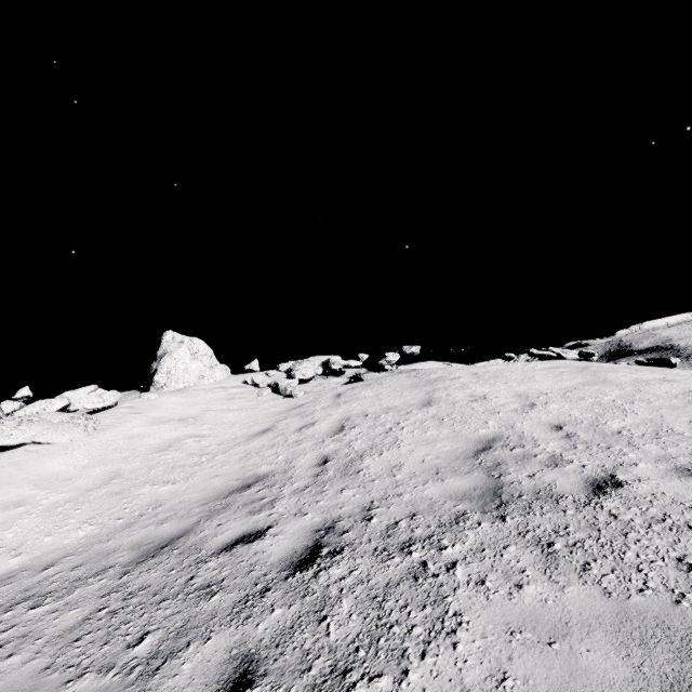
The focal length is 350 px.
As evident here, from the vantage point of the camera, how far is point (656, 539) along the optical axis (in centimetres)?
277

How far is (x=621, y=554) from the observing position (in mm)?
2676

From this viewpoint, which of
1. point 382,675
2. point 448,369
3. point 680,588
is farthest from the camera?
point 448,369

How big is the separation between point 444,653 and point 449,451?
3843mm

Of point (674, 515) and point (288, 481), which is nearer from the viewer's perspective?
point (674, 515)

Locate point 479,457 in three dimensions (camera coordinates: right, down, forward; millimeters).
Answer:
(2077, 1741, 5383)

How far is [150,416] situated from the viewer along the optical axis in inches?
398

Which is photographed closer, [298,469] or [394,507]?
[394,507]

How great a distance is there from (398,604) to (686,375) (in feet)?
34.6

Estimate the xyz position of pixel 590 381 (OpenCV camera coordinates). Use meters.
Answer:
(5.87, 0.84, 8.30)

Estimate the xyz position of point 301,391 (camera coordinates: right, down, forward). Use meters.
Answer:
(-1.67, 1.71, 12.89)

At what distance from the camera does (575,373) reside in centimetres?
920

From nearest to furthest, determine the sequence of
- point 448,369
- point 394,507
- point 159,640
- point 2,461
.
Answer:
point 159,640, point 394,507, point 2,461, point 448,369

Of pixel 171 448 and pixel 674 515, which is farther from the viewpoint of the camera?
pixel 171 448

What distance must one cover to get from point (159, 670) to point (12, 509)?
5.32 meters

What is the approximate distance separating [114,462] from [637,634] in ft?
27.9

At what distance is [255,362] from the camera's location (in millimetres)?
17094

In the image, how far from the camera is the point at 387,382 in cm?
1086

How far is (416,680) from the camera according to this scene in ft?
6.48

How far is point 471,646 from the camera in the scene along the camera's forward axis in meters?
2.13

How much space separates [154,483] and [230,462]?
1406mm

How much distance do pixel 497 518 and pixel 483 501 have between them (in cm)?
43

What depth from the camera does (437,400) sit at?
8289mm
